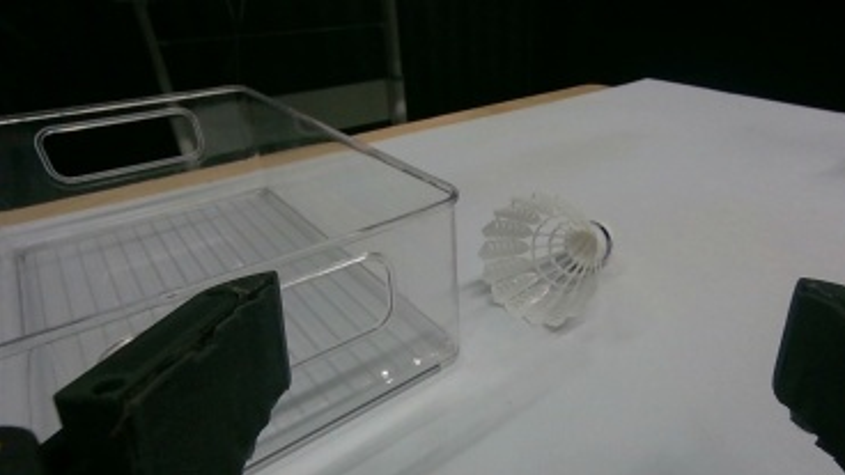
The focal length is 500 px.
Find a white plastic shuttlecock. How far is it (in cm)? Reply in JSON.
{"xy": [536, 281], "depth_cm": 27.1}
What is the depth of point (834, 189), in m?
0.392
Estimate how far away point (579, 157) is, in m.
0.447
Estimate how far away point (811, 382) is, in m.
0.080
